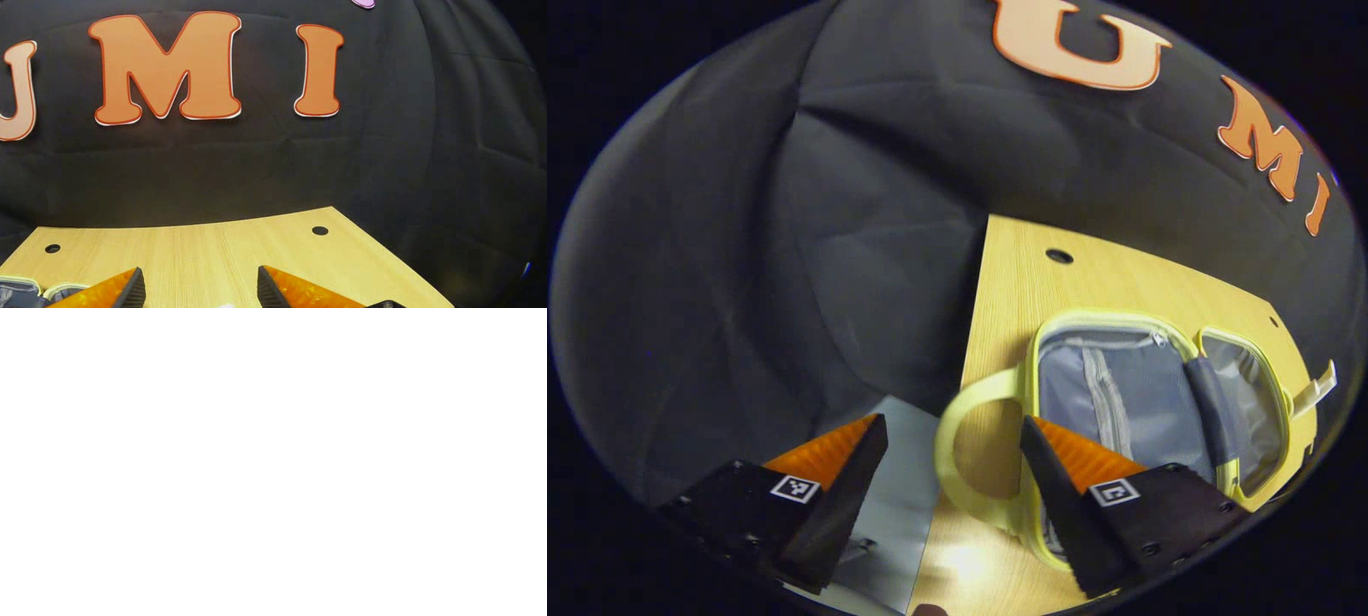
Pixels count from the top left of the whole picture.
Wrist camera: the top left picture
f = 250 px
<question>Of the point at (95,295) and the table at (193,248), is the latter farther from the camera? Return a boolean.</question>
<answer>True</answer>
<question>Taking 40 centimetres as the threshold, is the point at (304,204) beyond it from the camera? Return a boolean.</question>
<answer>True</answer>
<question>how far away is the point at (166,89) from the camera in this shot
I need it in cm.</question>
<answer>52.6 centimetres.</answer>
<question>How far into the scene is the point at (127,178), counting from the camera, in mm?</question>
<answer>574 millimetres.</answer>
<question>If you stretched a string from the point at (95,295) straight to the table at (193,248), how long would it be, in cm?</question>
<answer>59.5 centimetres.</answer>
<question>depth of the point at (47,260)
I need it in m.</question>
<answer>0.386 metres.</answer>
